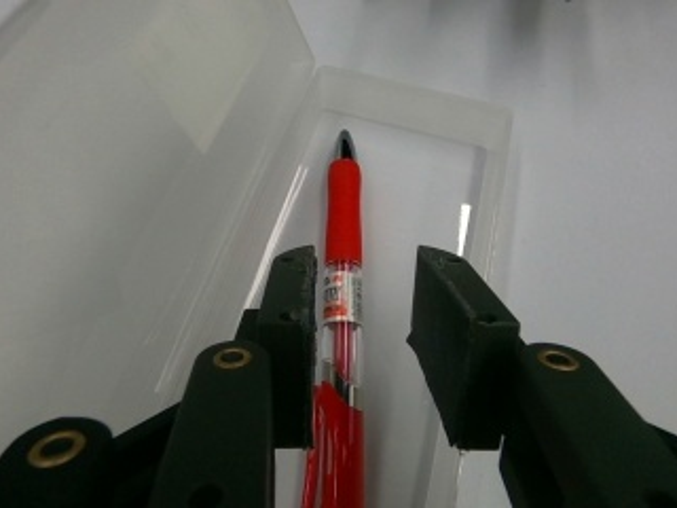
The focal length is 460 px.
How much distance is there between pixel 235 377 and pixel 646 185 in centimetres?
17.6

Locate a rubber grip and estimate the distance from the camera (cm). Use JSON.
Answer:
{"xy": [343, 227], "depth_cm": 14.7}

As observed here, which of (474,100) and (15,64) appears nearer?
(15,64)

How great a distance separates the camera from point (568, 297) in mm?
152

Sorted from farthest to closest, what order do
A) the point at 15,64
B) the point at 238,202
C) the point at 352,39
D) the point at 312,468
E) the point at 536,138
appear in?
the point at 352,39 > the point at 536,138 > the point at 238,202 > the point at 312,468 > the point at 15,64

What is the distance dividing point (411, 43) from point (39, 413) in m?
0.195

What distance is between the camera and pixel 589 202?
0.556ft

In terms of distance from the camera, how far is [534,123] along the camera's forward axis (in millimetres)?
186

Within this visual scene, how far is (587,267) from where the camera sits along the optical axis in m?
0.157

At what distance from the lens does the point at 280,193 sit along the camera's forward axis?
0.166 meters

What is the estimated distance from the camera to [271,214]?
0.530ft

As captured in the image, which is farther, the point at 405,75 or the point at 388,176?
the point at 405,75

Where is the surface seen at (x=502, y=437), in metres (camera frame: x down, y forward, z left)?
(0.030, 0.077, -0.027)

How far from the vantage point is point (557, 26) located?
0.705ft

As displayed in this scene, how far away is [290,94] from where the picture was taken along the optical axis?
0.578 ft

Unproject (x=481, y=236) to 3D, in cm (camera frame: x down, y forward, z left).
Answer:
(-0.6, 16.1, -4.9)

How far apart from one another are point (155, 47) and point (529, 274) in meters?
0.130

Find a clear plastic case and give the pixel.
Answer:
(407, 136)

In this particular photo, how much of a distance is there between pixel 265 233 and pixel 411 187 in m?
0.056
